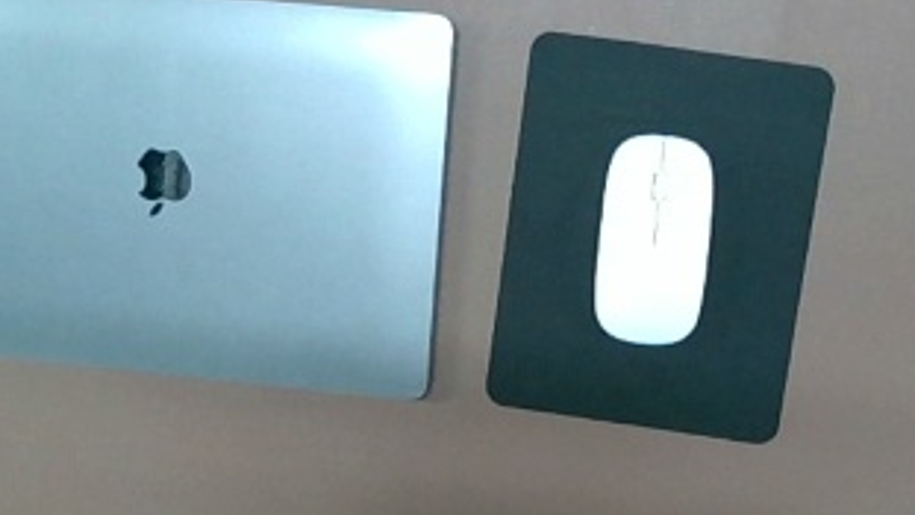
How long is the white mouse, as best you can tell, in centimetres? Just the number.
11.3
Depth to the silver laptop, please. (Unit: centimetres) Just the number.
62.7
What gripper opening do I need for the white mouse, in centimetres? Just the number.
5.7
